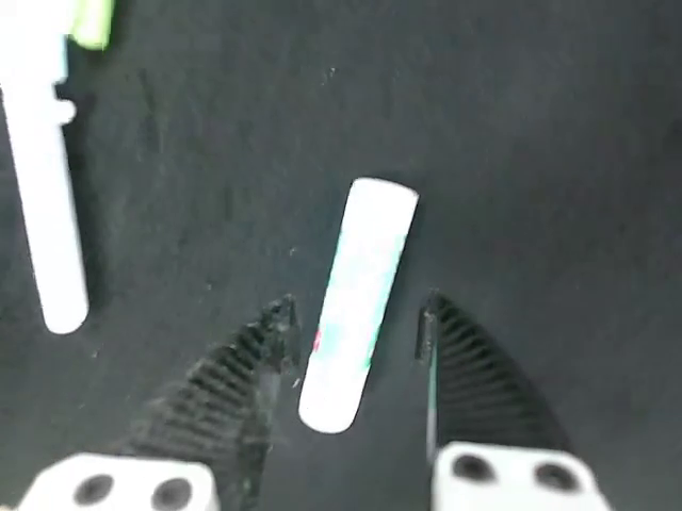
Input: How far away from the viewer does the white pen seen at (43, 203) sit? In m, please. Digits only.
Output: 0.147
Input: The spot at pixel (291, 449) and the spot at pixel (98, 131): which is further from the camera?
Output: spot at pixel (291, 449)
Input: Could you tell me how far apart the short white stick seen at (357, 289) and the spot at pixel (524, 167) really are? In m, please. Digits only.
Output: 0.068
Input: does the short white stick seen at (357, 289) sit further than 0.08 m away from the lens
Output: Yes.
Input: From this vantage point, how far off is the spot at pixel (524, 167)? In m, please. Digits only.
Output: 0.159
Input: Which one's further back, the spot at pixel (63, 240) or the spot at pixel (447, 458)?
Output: spot at pixel (63, 240)
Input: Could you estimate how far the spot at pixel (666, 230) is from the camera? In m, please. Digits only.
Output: 0.168
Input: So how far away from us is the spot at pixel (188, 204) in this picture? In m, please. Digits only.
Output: 0.156
